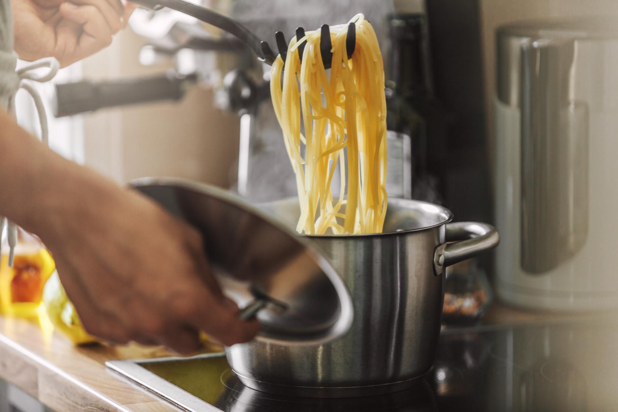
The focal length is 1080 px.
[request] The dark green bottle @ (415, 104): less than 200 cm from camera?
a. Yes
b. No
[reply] a. Yes
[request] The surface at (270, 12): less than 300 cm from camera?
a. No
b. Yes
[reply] b. Yes
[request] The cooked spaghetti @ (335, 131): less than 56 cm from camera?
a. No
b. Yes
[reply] a. No
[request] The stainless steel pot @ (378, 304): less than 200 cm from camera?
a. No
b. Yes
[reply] b. Yes
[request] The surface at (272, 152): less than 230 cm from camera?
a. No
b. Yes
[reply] b. Yes
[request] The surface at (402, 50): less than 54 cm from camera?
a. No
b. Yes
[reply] a. No
